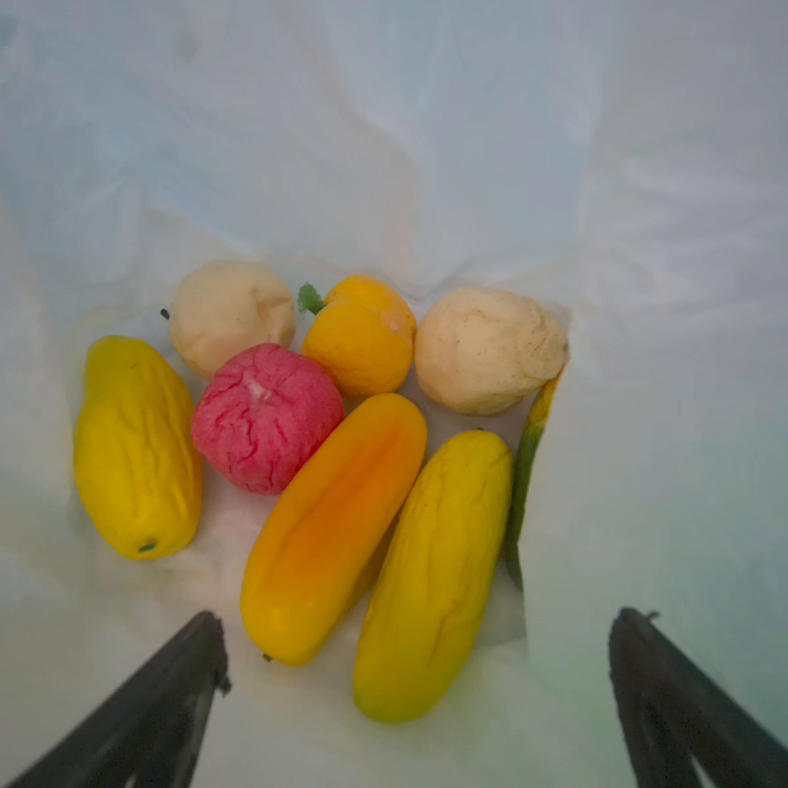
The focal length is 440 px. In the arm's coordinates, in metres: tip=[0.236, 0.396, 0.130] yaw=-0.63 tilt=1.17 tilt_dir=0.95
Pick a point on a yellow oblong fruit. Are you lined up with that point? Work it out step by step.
Yellow oblong fruit: at (425, 614)
Going straight down, the gripper lands at: (415, 698)
Offset right in the image ≈ 0.004 m
Offset up in the image ≈ 0.025 m
Image right, in the arm's axes = (cos(yaw), sin(yaw)) = (cos(-0.63), sin(-0.63)) = (0.808, -0.589)
Image up, in the arm's axes = (-sin(yaw), cos(yaw)) = (0.589, 0.808)
Move = offset right · image right + offset up · image up = 0.004 · (0.808, -0.589) + 0.025 · (0.589, 0.808) = (0.018, 0.018) m
Goal = tip + move = (0.236, 0.396) + (0.018, 0.018) = (0.254, 0.414) m
Length of the move = √(0.018² + 0.018²) = 0.025 m
Lined up (within 0.02 m)? 0.025 ≥ 0.02, so no
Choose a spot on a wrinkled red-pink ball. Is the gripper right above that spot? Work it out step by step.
Wrinkled red-pink ball: at (271, 406)
Going straight down, the gripper lands at: (415, 698)
Offset right in the image ≈ -0.067 m
Offset up in the image ≈ 0.107 m
Image right, in the arm's axes = (cos(yaw), sin(yaw)) = (cos(-0.63), sin(-0.63)) = (0.808, -0.589)
Image up, in the arm's axes = (-sin(yaw), cos(yaw)) = (0.589, 0.808)
Move = offset right · image right + offset up · image up = -0.067 · (0.808, -0.589) + 0.107 · (0.589, 0.808) = (0.009, 0.126) m
Goal = tip + move = (0.236, 0.396) + (0.009, 0.126) = (0.245, 0.522) m
Length of the move = √(0.009² + 0.126²) = 0.126 m
Lined up (within 0.02 m)? 0.126 ≥ 0.02, so no
